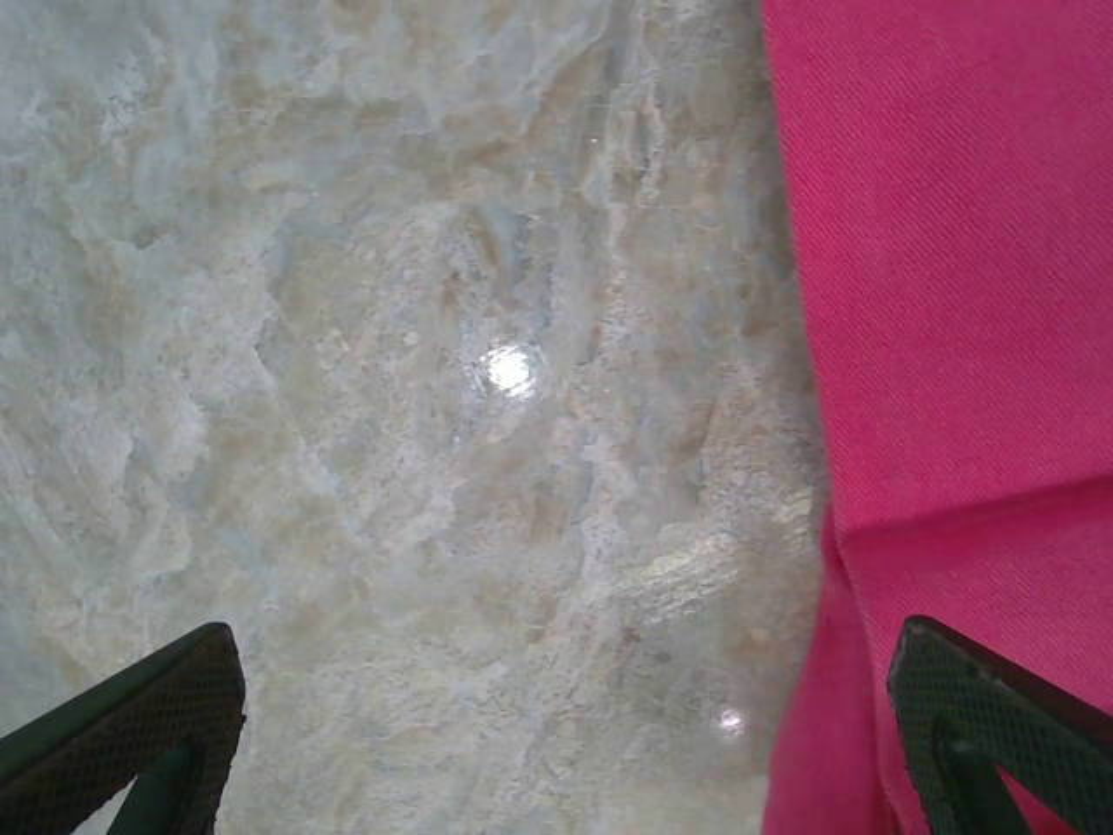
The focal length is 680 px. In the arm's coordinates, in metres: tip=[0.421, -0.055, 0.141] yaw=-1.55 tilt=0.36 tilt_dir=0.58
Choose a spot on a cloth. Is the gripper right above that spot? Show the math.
Cloth: at (948, 122)
Going straight down, the gripper lands at: (645, 457)
Offset right in the image ≈ 0.078 m
Offset up in the image ≈ 0.094 m
Image right, in the arm's axes = (cos(yaw), sin(yaw)) = (cos(-1.55), sin(-1.55)) = (0.021, -1.000)
Image up, in the arm's axes = (-sin(yaw), cos(yaw)) = (1.000, 0.021)
Move = offset right × image right + offset up × image up = 0.078 × (0.021, -1.000) + 0.094 × (1.000, 0.021) = (0.096, -0.076) m
Goal = tip + move = (0.421, -0.055) + (0.096, -0.076) = (0.517, -0.131) m
Distance to move = √(0.096² + (-0.076)²) = 0.122 m
Lined up (within 0.02 m)? 0.122 ≥ 0.02, so no
